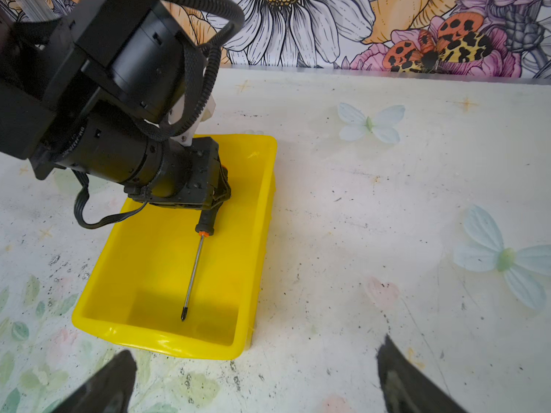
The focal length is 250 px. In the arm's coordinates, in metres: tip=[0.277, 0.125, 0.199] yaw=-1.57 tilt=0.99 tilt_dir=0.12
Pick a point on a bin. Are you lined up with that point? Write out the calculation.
Bin: pixel (177, 346)
Spot straight below the gripper: (287, 366)
Offset right in the image ≈ -0.090 m
Offset up in the image ≈ 0.015 m
Image right, in the arm's axes = (cos(yaw), sin(yaw)) = (cos(-1.57), sin(-1.57)) = (0.001, -1.000)
Image up, in the arm's axes = (-sin(yaw), cos(yaw)) = (1.000, 0.001)
Move = offset right × image right + offset up × image up = -0.090 × (0.001, -1.000) + 0.015 × (1.000, 0.001) = (0.015, 0.090) m
New position = tip + move = (0.277, 0.125) + (0.015, 0.090) = (0.292, 0.215) m
Length of the move = √(0.015² + 0.090²) = 0.091 m
Lined up (within 0.02 m)? 0.091 ≥ 0.02, so no
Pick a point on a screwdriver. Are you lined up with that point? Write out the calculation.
Screwdriver: pixel (194, 269)
Spot straight below the gripper: (287, 366)
Offset right in the image ≈ -0.115 m
Offset up in the image ≈ 0.106 m
Image right, in the arm's axes = (cos(yaw), sin(yaw)) = (cos(-1.57), sin(-1.57)) = (0.001, -1.000)
Image up, in the arm's axes = (-sin(yaw), cos(yaw)) = (1.000, 0.001)
Move = offset right × image right + offset up × image up = -0.115 × (0.001, -1.000) + 0.106 × (1.000, 0.001) = (0.106, 0.115) m
New position = tip + move = (0.277, 0.125) + (0.106, 0.115) = (0.383, 0.240) m
Length of the move = √(0.106² + 0.115²) = 0.156 m
Lined up (within 0.02 m)? 0.156 ≥ 0.02, so no
